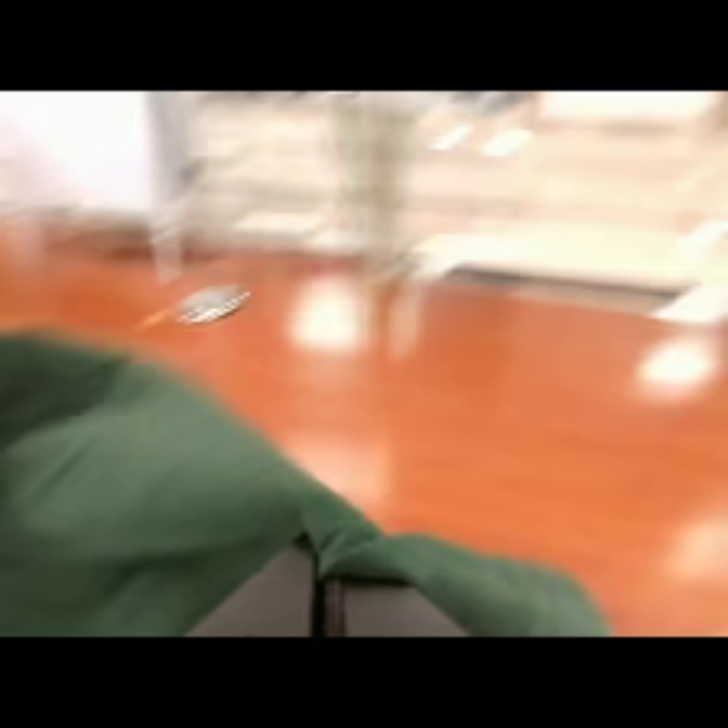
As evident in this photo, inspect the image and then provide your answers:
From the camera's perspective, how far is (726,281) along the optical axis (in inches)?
40.58
